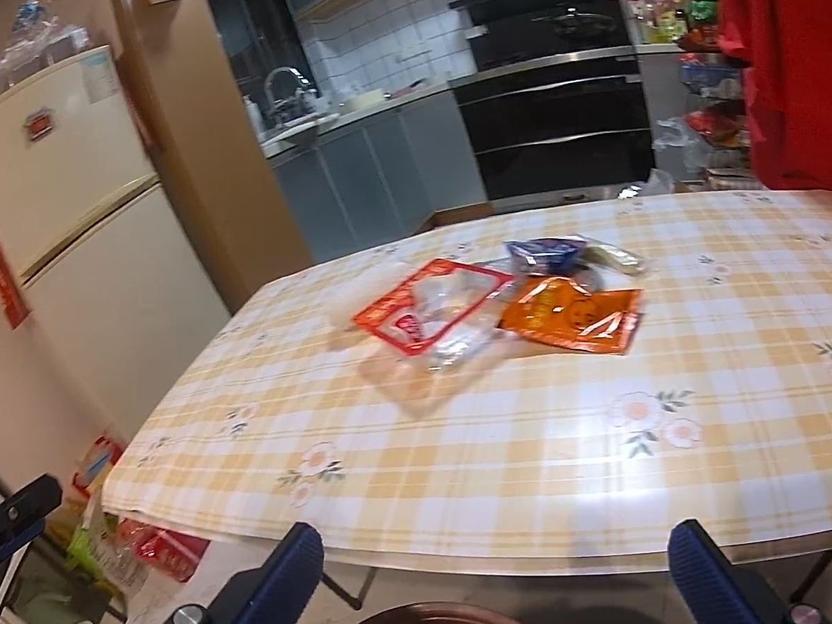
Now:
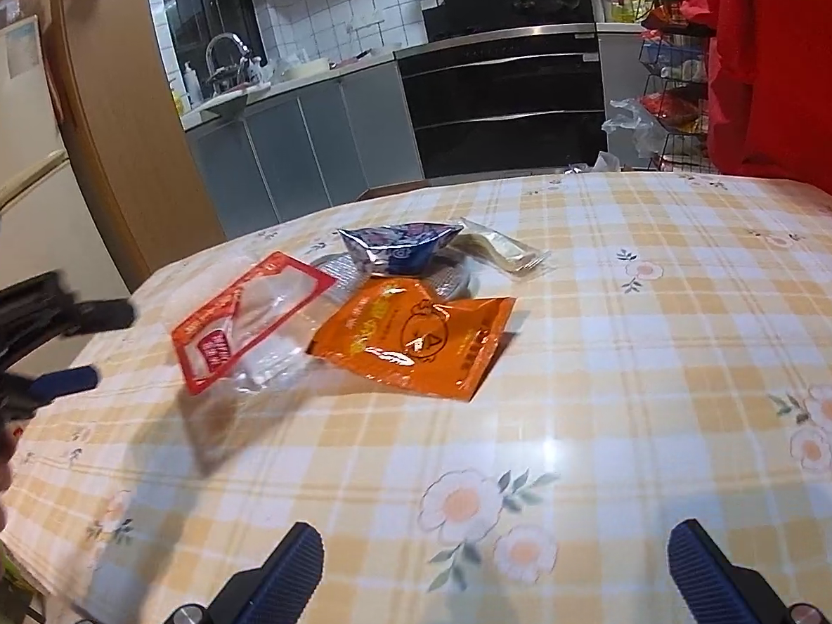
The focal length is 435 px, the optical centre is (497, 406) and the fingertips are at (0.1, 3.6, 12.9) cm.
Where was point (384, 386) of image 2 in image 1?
[560, 349]
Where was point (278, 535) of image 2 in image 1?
[504, 445]
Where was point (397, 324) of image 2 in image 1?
[562, 308]
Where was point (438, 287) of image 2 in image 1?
[582, 283]
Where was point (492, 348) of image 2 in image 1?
[632, 322]
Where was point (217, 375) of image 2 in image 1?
[426, 345]
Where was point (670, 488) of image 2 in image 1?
[759, 395]
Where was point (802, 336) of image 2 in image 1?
out of view
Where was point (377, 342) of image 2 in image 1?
[550, 320]
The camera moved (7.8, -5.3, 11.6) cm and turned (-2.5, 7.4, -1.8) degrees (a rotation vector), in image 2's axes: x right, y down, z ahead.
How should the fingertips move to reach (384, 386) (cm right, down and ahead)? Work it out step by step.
Match in image 1: (560, 349)
Lens distortion: small
With the camera's turn undone = (560, 349) rotated by (2.5, -7.4, 1.8) degrees = (506, 331)
Shift in x = 506 − 384 = 122 px
Pixels from centre = 506 − 497 = 9 px
Depth = (focal length × move right − pixels from centre × move ahead) / shift = (435 × 7.8 − 9 × 11.6) / 122 = (3393 − 104.4) / 122 = 3288.6 / 122 = 27.0 cm
Right of the camera ≈ -7.2 cm
Down from the camera ≈ -1.2 cm
From the fingertips = (right, down, depth) − fingertips = (-7.2, -1.2, 27.0) − (0.1, 3.6, 12.9) = (-7.3, -4.8, 14.1) cm
Between the fingers? no
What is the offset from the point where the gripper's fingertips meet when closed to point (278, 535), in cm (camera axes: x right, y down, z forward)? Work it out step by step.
Match in image 1: (504, 445)
Lens distortion: too large to triangulate
Estimated depth ≈ 19.8 cm
Right of the camera ≈ -11.4 cm
Down from the camera ≈ 6.7 cm
From the fingertips = (right, down, depth) − fingertips = (-11.4, 6.7, 19.8) − (0.1, 3.6, 12.9) = (-11.5, 3.1, 6.9) cm
Between the fingers? no
